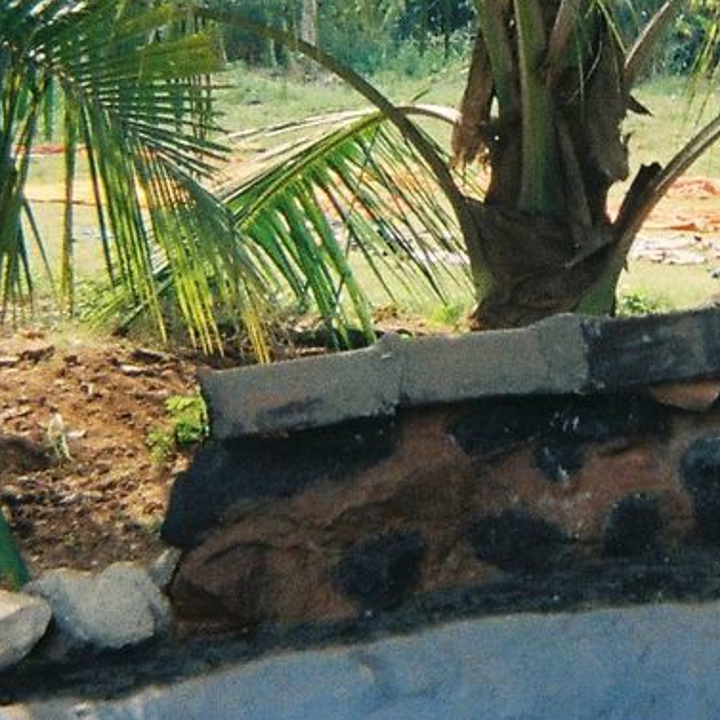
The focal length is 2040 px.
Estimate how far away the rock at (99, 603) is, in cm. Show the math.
Endpoints: (50, 614), (167, 602)
Actual span ≈ 22.7 cm
Span in the image = √((167 - 50)² + (614 - 602)²) = 118 px
Depth = focal length × actual span / span in the image = 2040 × 22.7 / 118 = 392.4 cm
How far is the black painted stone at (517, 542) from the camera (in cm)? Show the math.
Endpoints: (469, 529), (564, 553)
Actual span ≈ 20.3 cm
Span in the image = √((564 - 469)² + (553 - 529)²) = 98 px
Depth = focal length × actual span / span in the image = 2040 × 20.3 / 98 = 422.6 cm
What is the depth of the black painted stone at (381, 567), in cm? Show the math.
Endpoints: (335, 568), (421, 568)
Actual span ≈ 17.4 cm
Span in the image = 421 - 335 = 86 px
Depth = focal length × actual span / span in the image = 2040 × 17.4 / 86 = 412.7 cm
